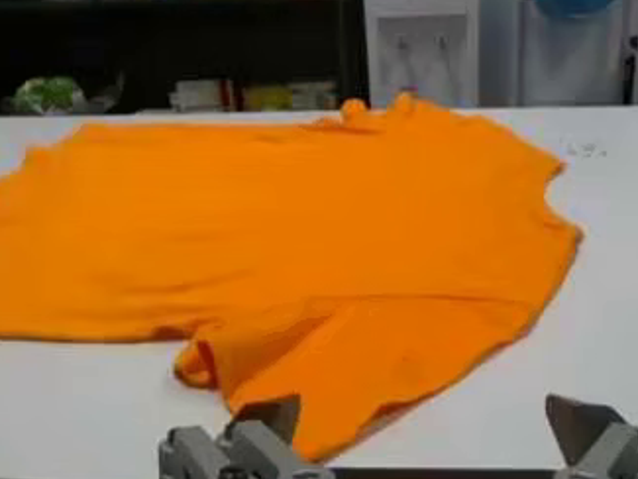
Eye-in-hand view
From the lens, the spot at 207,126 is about 78.0 centimeters away.
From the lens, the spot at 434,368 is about 32.5 centimeters away.
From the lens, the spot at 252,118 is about 81.5 centimeters away.
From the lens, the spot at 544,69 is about 200.4 centimeters away.
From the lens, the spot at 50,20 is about 226.8 centimeters away.
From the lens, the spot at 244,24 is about 211.9 centimeters away.
